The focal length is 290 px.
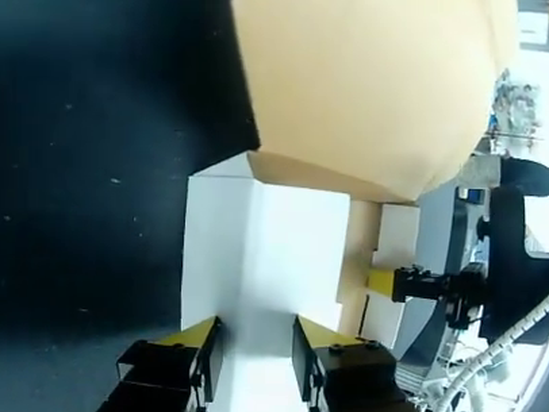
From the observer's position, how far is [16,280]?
0.222 ft

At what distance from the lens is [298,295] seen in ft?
0.360

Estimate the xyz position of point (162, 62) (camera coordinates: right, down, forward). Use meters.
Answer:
(-0.046, -0.061, 0.102)

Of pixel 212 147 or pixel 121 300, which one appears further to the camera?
pixel 212 147

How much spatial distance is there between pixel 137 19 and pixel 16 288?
0.116 metres

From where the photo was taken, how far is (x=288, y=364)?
0.110 m

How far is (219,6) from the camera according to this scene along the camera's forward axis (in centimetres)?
11.6

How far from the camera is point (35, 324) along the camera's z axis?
2.83 inches

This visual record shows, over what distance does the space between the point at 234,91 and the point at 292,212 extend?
6.9 cm

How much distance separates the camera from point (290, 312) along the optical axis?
108 millimetres

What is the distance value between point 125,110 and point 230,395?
4.82 inches

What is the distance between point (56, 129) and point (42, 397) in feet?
0.370

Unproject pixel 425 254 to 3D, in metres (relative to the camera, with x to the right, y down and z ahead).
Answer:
(0.254, 0.078, 0.427)

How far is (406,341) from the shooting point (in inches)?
17.42

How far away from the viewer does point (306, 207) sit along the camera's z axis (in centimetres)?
10.8

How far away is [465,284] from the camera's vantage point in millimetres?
172

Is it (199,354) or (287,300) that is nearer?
(199,354)

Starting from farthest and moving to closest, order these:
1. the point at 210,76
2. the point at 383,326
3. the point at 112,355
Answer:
the point at 383,326, the point at 210,76, the point at 112,355

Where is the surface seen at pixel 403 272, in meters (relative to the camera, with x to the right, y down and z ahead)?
(0.111, 0.055, 0.222)

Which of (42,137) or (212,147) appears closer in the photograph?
(42,137)

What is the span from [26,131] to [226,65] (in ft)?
0.307

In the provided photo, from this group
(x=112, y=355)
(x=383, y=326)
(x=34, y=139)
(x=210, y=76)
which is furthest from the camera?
(x=383, y=326)
